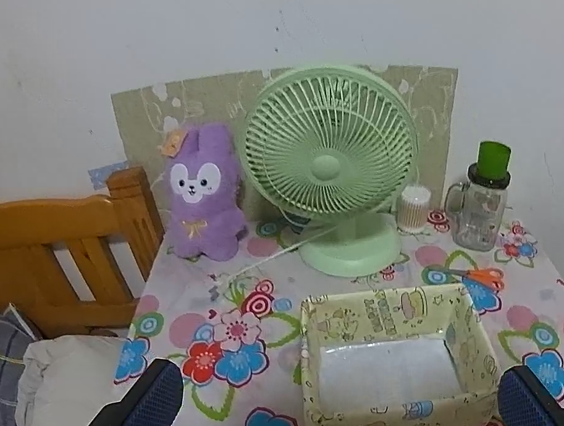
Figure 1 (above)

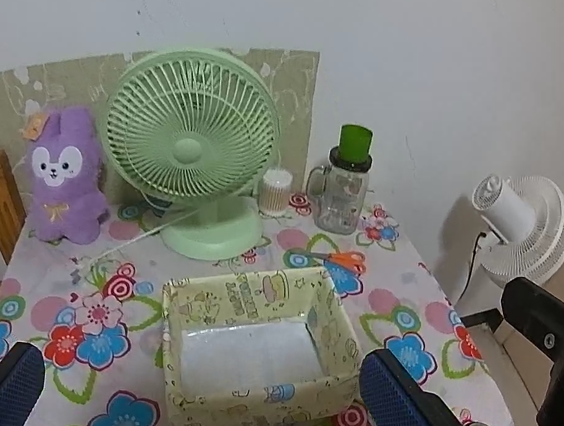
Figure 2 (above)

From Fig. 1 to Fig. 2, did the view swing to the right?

yes

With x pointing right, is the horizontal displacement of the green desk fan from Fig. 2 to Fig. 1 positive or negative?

positive

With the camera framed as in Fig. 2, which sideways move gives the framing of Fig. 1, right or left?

left

